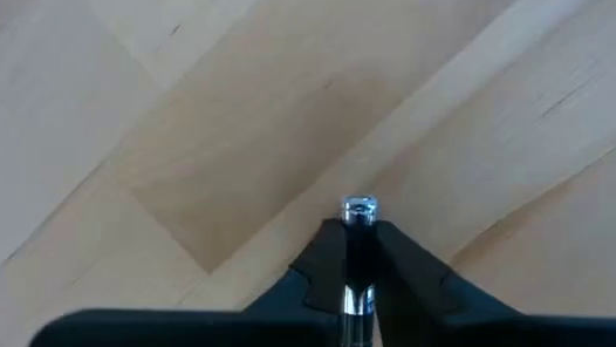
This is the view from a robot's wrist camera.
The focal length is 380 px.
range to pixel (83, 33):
10 cm
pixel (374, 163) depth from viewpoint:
9 cm
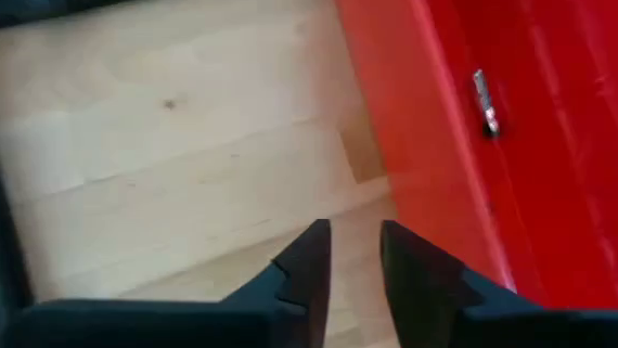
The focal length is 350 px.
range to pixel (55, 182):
20 cm
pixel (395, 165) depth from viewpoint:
20 cm
